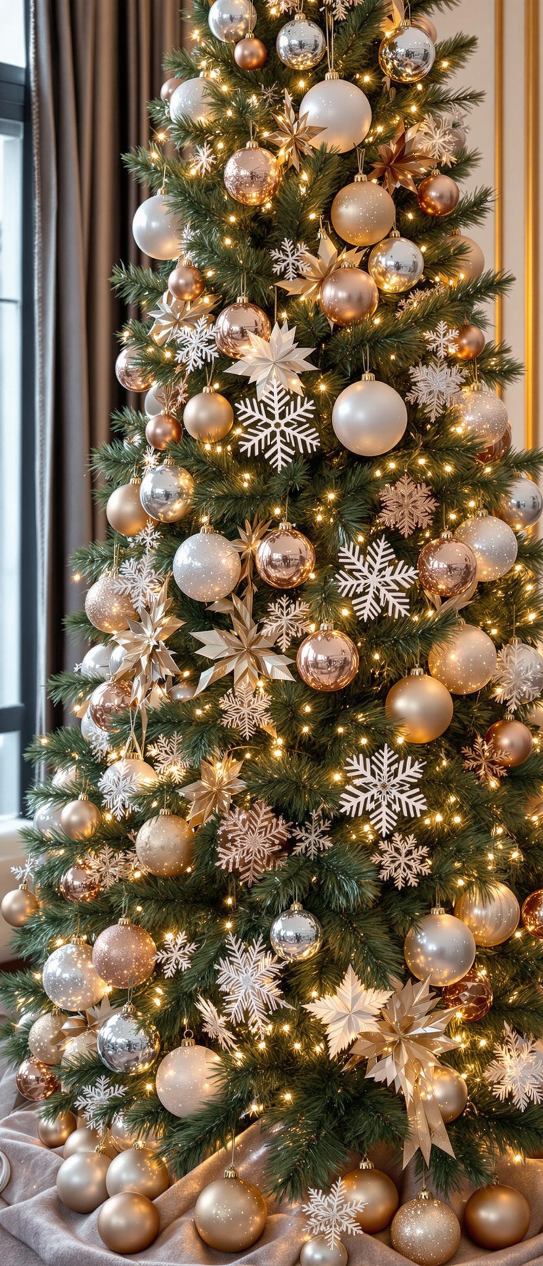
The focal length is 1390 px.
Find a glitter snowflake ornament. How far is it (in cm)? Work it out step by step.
Pixel: (384, 788)
Edges: (344, 789), (419, 789)
Size in pixels = 419 - 344 = 75 px
True size ≈ 9.3 cm
Depth = focal length * true size / size in pixels = 1390 * 9.3 / 75 = 172.4 cm
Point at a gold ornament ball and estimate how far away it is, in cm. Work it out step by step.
Pixel: (230, 1214)
Edges: (226, 1252), (234, 1170)
Size in pixels = sqrt((234 - 226)^2 + (1252 - 1170)^2) = 82 px
True size ≈ 10.2 cm
Depth = focal length * true size / size in pixels = 1390 * 10.2 / 82 = 172.9 cm
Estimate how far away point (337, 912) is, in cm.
177.5
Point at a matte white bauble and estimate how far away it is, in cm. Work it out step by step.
Pixel: (337, 114)
Edges: (319, 84), (354, 145)
Size in pixels = sqrt((354 - 319)^2 + (145 - 84)^2) = 70 px
True size ≈ 9.1 cm
Depth = focal length * true size / size in pixels = 1390 * 9.1 / 70 = 180.7 cm
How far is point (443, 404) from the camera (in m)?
1.896
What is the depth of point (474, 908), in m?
1.797
